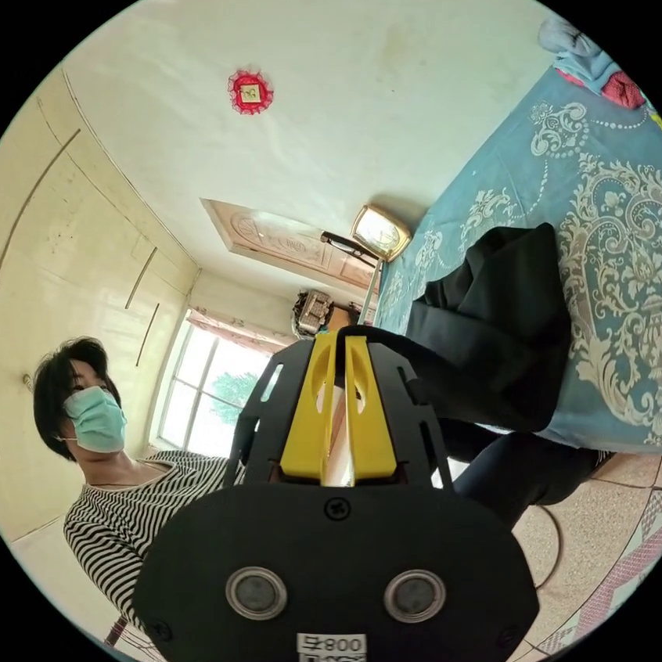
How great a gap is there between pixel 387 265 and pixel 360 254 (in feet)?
1.011

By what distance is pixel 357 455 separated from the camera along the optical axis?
60mm

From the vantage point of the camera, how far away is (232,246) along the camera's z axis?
2.469m

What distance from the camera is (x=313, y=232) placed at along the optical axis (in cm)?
176.5

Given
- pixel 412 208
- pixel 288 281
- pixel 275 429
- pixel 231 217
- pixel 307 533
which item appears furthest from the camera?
pixel 288 281

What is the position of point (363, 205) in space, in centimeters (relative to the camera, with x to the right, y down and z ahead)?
(19.4, -77.1, 121.1)

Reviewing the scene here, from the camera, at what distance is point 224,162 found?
109.1 cm

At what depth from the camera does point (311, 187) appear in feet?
3.912

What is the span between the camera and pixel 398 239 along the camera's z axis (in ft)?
4.170

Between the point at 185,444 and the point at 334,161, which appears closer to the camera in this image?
the point at 334,161

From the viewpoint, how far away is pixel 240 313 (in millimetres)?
3407

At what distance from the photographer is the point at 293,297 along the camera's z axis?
3.401 metres

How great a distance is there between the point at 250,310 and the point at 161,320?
147.1cm

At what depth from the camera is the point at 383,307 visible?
131.4 cm

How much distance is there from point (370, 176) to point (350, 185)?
141mm

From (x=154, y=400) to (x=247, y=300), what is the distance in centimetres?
251.5

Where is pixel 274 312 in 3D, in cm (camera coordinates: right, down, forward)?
(-91.7, -30.0, 345.6)

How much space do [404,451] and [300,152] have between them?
1335 millimetres

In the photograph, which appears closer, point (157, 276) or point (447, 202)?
point (447, 202)

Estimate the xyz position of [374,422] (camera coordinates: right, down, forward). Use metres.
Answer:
(0.015, 0.031, 0.070)

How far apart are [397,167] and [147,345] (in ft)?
12.200

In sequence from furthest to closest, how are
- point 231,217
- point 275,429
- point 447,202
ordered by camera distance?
point 231,217 → point 447,202 → point 275,429

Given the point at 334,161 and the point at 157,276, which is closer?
the point at 334,161
